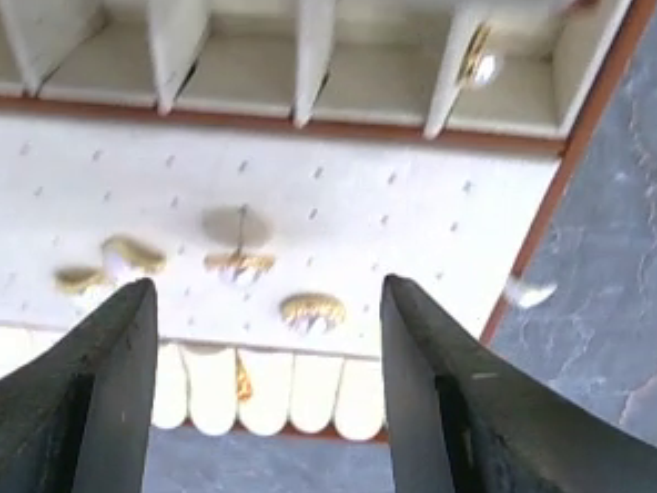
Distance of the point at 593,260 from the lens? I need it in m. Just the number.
0.234

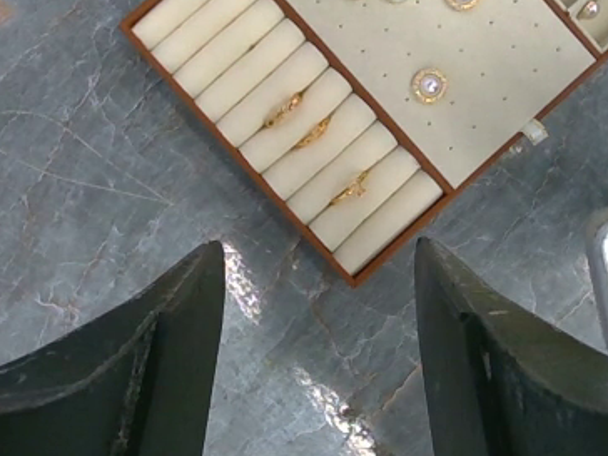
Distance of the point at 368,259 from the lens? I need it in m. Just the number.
0.295

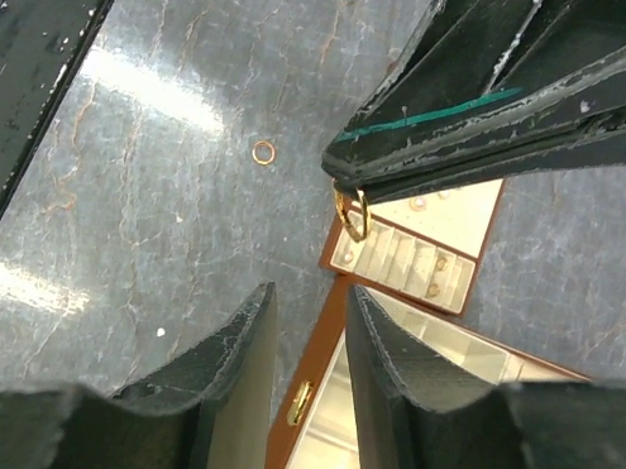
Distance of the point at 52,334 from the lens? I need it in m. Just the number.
0.401

